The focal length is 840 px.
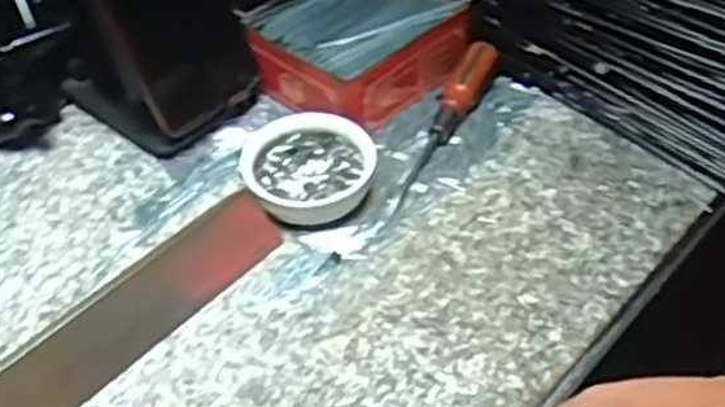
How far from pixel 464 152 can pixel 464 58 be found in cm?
7.5

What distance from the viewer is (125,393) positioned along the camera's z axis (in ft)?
1.291

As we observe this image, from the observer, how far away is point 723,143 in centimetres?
49.7

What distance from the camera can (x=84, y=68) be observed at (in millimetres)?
550

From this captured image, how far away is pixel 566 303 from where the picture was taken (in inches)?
16.73

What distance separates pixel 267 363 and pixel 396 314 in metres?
0.069

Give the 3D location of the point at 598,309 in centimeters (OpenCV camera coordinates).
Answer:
(11.8, 5.3, 42.2)

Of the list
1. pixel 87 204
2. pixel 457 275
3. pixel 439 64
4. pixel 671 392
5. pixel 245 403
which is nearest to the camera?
pixel 671 392

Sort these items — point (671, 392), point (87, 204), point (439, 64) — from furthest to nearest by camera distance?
1. point (439, 64)
2. point (87, 204)
3. point (671, 392)

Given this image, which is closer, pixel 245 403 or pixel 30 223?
pixel 245 403

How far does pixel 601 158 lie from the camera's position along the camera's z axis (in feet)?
1.641

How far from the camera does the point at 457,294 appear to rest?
43.1 cm

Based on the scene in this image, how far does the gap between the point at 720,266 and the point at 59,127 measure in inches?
16.74

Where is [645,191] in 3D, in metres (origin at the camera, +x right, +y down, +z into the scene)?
(0.161, -0.007, 0.481)

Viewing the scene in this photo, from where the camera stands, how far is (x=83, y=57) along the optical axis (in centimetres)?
54.8

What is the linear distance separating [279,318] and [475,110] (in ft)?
0.639

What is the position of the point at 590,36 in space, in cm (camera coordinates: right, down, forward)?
(14.7, -10.7, 54.1)

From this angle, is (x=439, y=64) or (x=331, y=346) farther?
(x=439, y=64)

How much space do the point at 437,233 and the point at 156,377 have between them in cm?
16.7

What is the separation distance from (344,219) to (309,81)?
95mm

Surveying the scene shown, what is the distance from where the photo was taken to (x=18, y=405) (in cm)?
37.6

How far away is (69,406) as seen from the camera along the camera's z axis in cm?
38.8

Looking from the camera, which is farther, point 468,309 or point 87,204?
point 87,204
